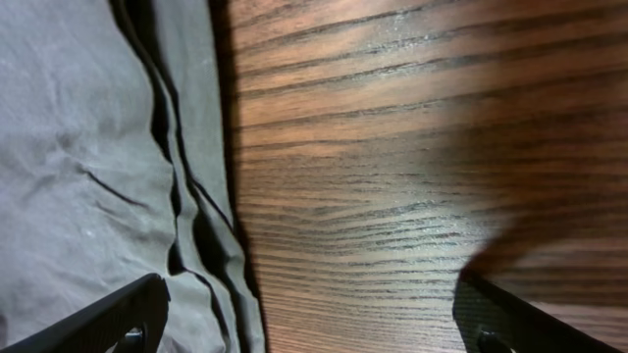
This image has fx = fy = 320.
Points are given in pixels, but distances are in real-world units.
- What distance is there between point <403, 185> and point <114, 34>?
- 3.9 inches
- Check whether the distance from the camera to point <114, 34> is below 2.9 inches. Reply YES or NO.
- NO
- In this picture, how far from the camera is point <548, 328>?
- 2.4 inches
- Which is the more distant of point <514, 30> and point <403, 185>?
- point <403, 185>
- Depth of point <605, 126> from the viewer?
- 2.6 inches
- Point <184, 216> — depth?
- 4.9 inches
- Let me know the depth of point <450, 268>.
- 3.8 inches
